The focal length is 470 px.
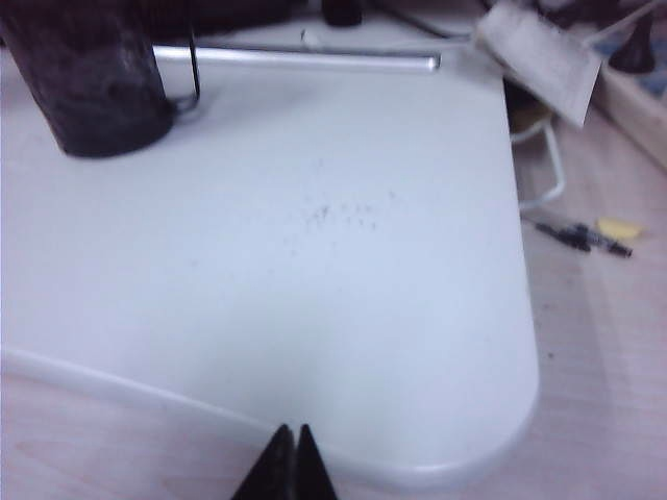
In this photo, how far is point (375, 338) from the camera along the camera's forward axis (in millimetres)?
184

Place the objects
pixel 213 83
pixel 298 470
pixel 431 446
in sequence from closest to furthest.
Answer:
pixel 298 470, pixel 431 446, pixel 213 83

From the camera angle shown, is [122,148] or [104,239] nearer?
[104,239]

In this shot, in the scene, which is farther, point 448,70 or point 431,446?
point 448,70

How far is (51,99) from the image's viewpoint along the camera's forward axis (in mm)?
266

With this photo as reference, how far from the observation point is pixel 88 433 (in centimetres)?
20.5

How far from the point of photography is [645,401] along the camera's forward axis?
0.725 feet

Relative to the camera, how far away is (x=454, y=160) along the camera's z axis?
27.7cm

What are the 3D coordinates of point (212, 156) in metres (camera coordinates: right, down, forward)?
(-0.078, -0.056, 0.290)

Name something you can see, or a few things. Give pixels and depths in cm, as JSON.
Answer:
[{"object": "black cup", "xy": [92, 78], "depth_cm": 26.5}]

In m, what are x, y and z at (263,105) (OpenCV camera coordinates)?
(-0.055, -0.103, 0.342)

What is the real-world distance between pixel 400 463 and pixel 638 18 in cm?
44.7

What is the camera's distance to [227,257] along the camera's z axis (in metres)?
0.222

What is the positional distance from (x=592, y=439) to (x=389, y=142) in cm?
19.1

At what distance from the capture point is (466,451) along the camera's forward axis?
150mm

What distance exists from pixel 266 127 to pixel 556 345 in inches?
8.63

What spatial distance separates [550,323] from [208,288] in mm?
180

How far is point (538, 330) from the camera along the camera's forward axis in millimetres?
253
